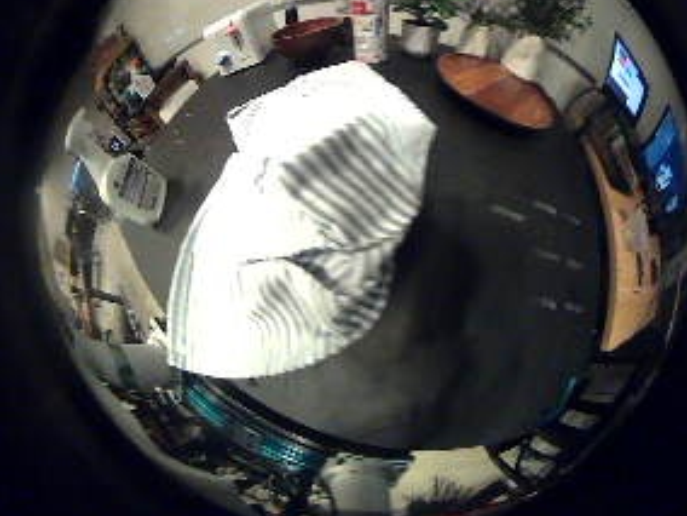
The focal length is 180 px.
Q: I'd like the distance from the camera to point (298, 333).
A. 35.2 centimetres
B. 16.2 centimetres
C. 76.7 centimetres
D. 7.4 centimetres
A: B. 16.2 centimetres
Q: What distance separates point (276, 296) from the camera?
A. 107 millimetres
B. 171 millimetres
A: B. 171 millimetres
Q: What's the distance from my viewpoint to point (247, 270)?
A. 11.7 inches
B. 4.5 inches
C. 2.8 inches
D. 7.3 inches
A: D. 7.3 inches
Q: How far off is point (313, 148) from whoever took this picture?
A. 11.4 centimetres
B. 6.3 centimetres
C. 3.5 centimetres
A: A. 11.4 centimetres
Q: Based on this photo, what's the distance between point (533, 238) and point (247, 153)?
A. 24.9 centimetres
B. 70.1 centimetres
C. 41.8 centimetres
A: C. 41.8 centimetres
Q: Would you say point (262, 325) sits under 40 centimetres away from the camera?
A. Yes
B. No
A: A. Yes
